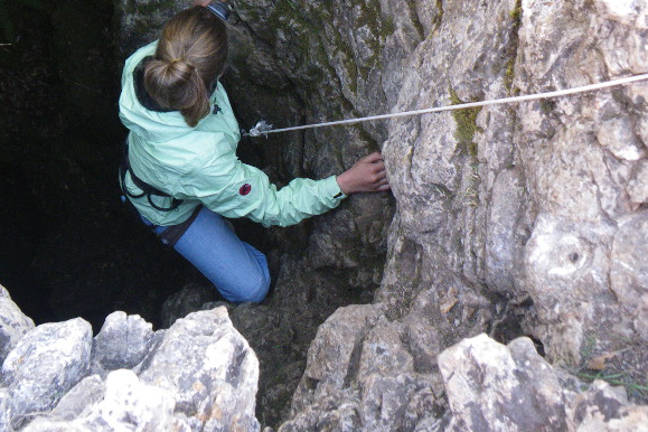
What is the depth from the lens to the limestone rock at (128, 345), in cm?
170.0
